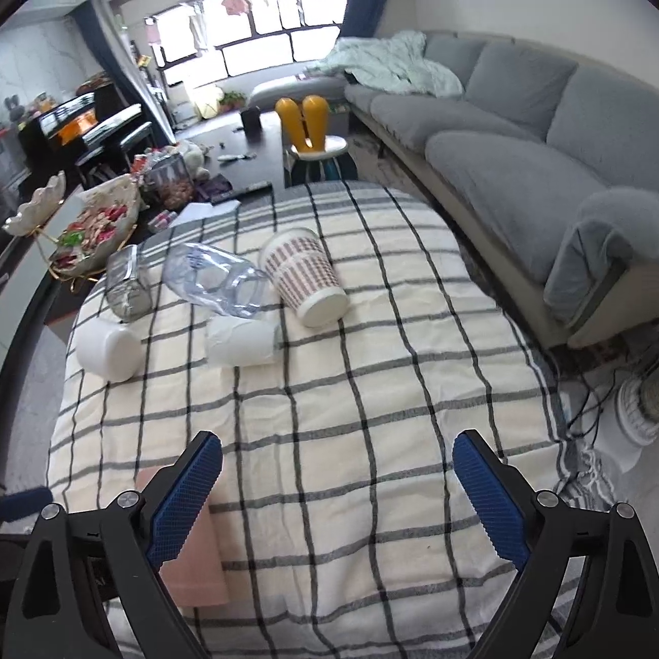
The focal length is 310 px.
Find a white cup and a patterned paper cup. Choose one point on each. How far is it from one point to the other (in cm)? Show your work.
White cup: pixel (107, 350), depth ≈ 27.0 cm
Patterned paper cup: pixel (305, 274), depth ≈ 28.9 cm
Gap across the image ≈ 22.8 cm
Depth gap = 28.9 - 27.0 = 1.9 cm
Straight-line distance = √(gap across the image² + depth gap²) = √(22.8² + 1.9²) = 22.9 cm
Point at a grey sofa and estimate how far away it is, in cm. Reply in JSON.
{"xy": [536, 137], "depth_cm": 93.2}
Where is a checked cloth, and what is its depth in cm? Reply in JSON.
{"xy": [383, 406], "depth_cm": 26.9}
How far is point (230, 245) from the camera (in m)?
0.421
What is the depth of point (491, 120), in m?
0.969
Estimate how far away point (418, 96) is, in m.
1.203
